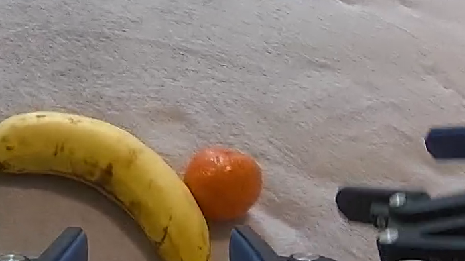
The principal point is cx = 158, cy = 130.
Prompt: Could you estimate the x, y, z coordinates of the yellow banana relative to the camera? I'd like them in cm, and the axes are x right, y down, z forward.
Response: (-2.4, 3.1, 28.1)

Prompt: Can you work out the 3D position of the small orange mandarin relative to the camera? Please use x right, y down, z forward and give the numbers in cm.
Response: (3.7, 3.6, 28.5)

